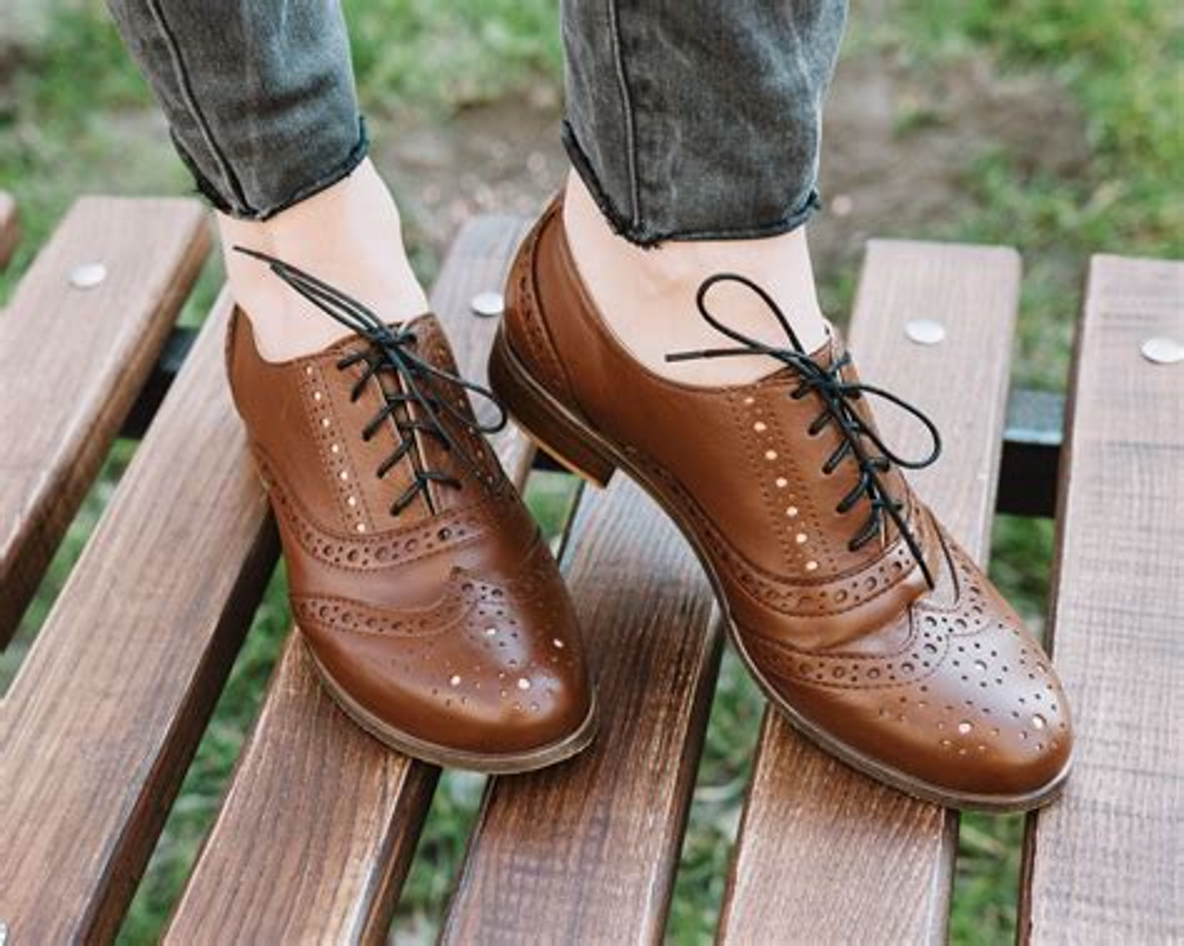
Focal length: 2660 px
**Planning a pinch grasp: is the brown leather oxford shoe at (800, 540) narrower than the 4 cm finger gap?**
no

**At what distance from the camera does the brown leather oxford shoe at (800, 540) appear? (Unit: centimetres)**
81.9 cm

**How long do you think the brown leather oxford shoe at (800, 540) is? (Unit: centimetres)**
23.2 cm

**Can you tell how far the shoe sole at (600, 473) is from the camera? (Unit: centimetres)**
88.9 cm

